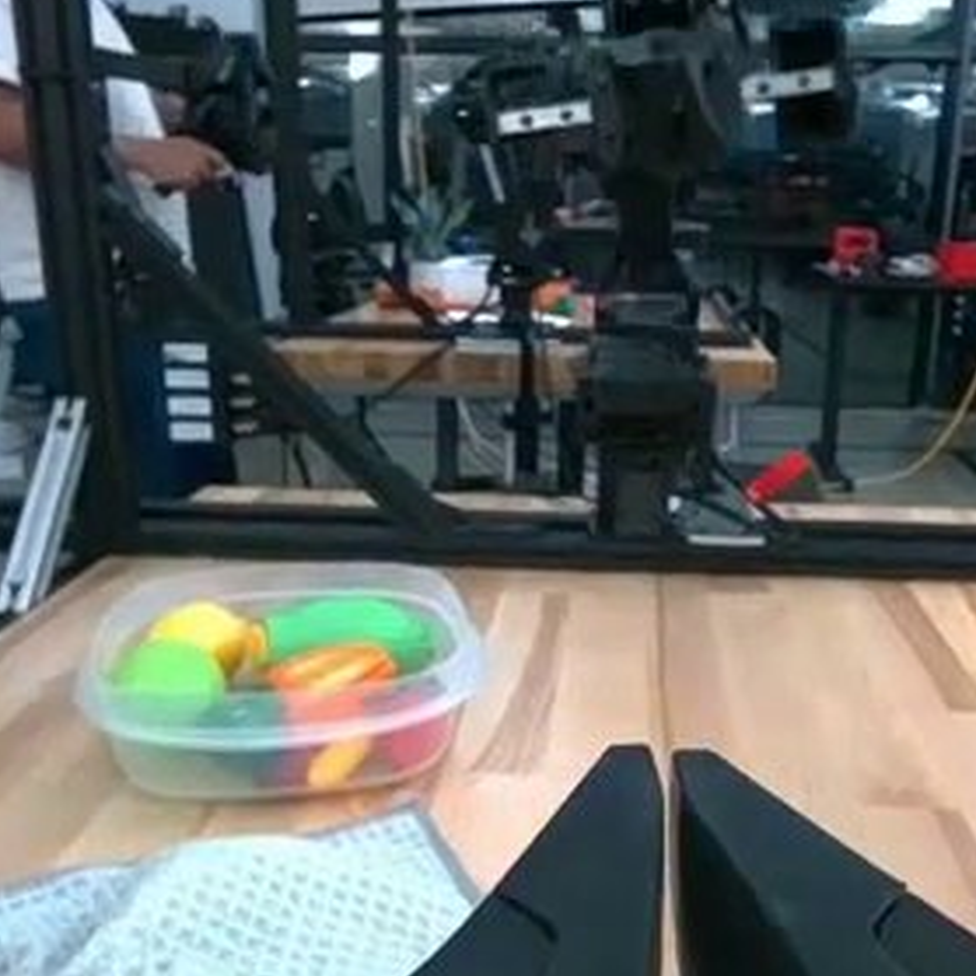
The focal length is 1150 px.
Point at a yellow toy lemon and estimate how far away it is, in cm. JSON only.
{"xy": [194, 624], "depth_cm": 49.1}
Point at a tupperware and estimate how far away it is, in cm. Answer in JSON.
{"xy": [225, 757], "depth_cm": 44.7}
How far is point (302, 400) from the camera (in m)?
0.724
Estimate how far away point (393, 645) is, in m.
0.522
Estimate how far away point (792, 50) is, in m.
0.572
